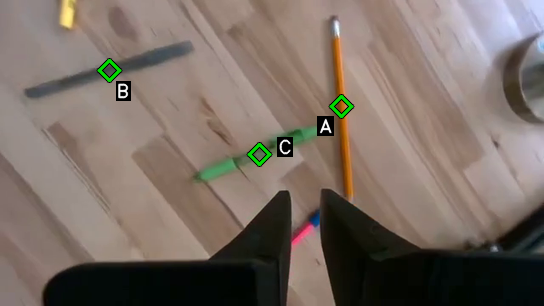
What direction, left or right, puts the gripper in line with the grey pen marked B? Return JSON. {"result": "left"}
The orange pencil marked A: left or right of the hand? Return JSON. {"result": "right"}
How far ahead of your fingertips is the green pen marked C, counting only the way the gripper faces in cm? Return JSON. {"result_cm": 15.5}
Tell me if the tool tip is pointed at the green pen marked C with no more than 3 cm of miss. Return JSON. {"result": false}
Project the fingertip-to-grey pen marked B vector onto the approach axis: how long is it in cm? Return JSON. {"result_cm": 16.5}
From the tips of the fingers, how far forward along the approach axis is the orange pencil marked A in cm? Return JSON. {"result_cm": 17.7}
